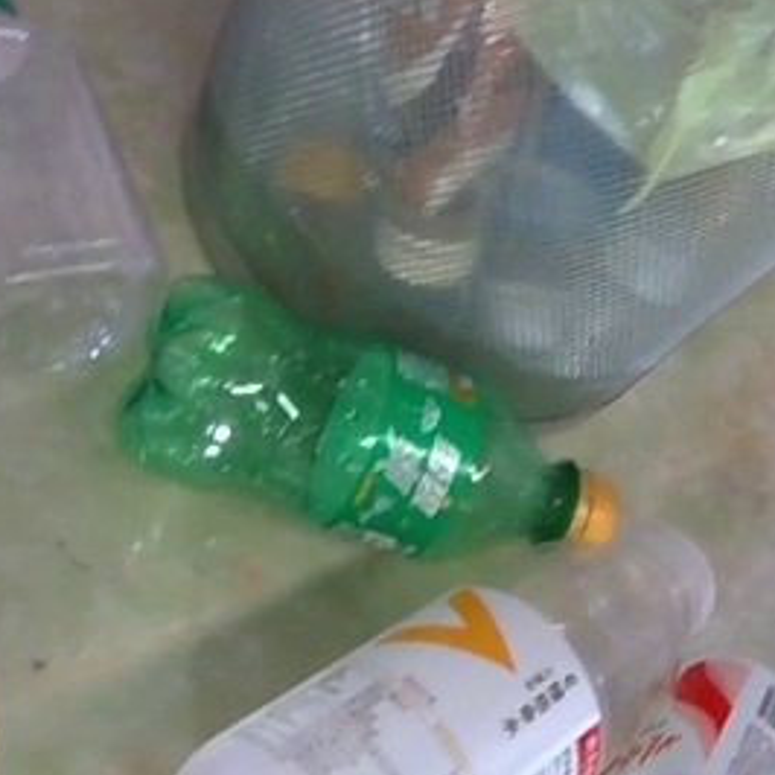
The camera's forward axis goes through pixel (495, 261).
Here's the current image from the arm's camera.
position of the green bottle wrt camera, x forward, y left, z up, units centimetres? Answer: (33.3, 4.4, -4.9)
